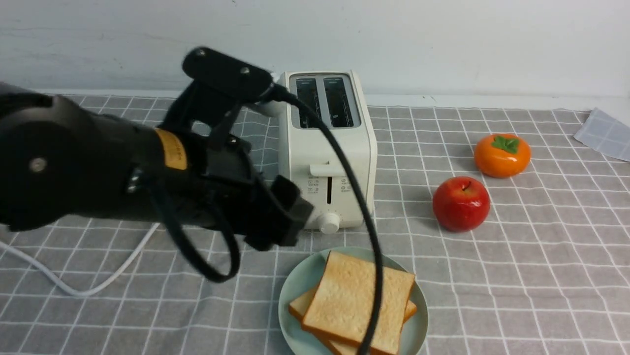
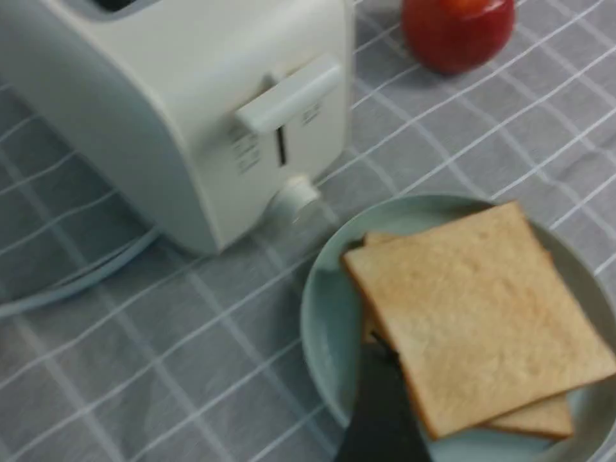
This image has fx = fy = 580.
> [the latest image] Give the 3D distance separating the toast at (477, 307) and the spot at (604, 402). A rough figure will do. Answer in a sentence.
The distance is about 8 cm.
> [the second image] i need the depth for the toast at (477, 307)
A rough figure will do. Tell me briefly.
Close to 31 cm.
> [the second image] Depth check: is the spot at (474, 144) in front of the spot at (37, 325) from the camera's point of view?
no
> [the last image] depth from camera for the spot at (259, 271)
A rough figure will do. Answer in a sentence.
I'd say 36 cm.
